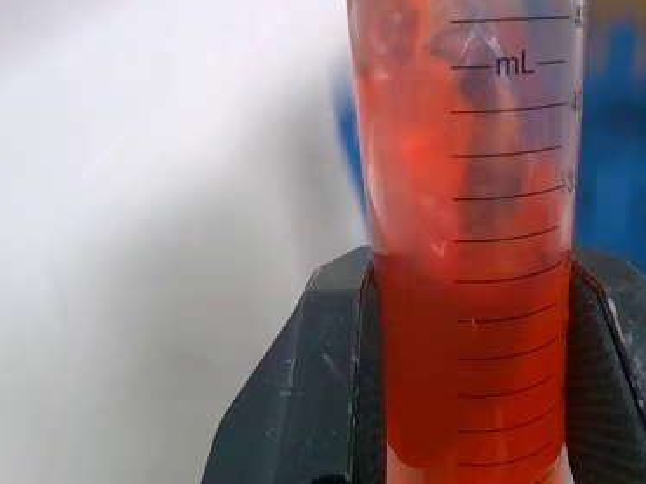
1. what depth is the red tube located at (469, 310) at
about 7.8 centimetres
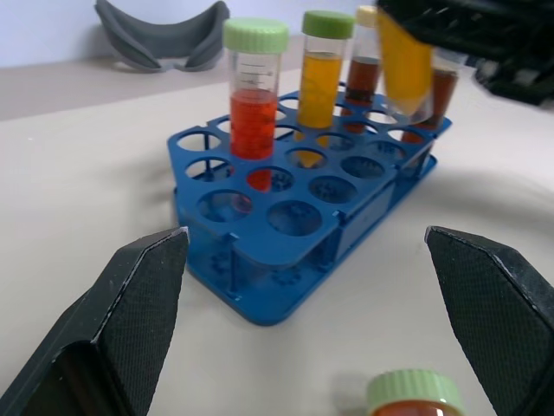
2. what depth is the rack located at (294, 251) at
about 15.3 centimetres
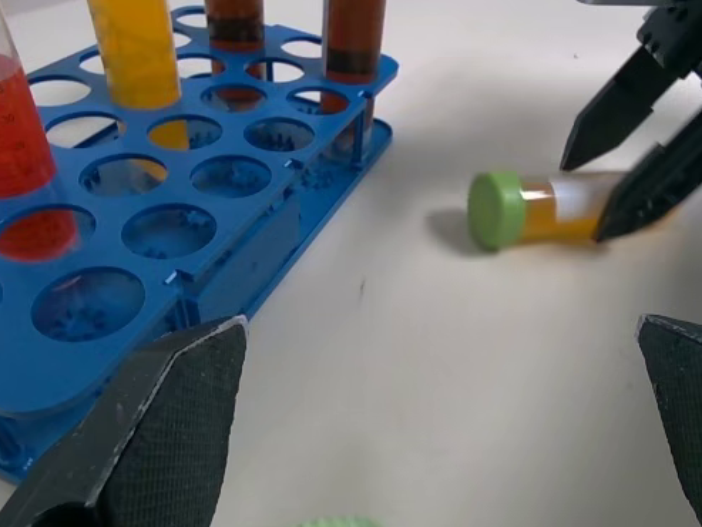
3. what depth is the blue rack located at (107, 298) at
about 16.8 centimetres
